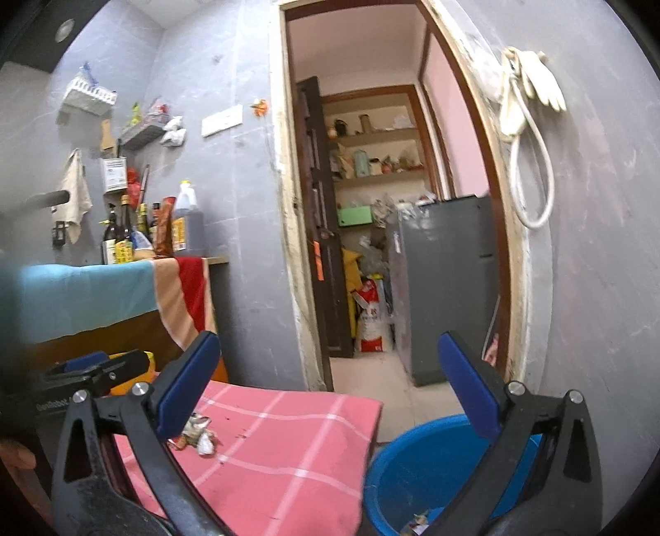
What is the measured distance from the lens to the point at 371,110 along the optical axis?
1927mm

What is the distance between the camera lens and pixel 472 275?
3.213 ft

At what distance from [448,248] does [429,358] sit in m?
0.503

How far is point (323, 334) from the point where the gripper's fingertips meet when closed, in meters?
0.759

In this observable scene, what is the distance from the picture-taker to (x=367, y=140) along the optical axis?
6.303ft

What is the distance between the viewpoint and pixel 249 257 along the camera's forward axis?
0.769m

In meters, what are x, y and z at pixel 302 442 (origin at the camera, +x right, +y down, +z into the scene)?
(-0.026, 0.203, 0.232)

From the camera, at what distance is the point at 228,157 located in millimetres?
766

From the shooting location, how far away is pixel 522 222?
0.504m

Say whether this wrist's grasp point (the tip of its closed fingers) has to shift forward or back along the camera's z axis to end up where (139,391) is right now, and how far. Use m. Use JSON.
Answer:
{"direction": "back", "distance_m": 0.070}

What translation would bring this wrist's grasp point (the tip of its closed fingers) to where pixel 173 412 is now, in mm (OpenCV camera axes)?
(-51, 13, -68)

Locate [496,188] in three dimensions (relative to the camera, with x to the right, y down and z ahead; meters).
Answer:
(0.565, -0.246, 0.673)

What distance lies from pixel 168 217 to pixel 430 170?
1.779m

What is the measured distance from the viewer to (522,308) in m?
0.613

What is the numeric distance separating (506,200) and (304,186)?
2.201 feet

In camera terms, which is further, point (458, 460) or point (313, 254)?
point (313, 254)

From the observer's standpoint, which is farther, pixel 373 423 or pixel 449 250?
pixel 449 250

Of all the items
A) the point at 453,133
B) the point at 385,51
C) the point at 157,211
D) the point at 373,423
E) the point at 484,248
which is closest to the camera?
the point at 373,423

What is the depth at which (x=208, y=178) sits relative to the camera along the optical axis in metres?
0.785

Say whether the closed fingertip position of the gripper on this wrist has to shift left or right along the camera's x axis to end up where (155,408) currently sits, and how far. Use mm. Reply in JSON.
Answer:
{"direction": "left", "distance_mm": 53}

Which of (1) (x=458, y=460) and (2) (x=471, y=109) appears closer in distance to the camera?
(1) (x=458, y=460)

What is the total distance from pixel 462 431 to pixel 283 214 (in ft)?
2.316

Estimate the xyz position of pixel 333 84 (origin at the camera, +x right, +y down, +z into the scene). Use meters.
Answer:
(0.073, -1.582, 1.842)

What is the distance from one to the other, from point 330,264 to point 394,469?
4.279ft

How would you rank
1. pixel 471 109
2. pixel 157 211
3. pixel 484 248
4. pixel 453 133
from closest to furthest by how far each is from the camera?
pixel 471 109 < pixel 157 211 < pixel 484 248 < pixel 453 133

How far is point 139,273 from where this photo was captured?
1.385 ft

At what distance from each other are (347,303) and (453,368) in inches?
58.94
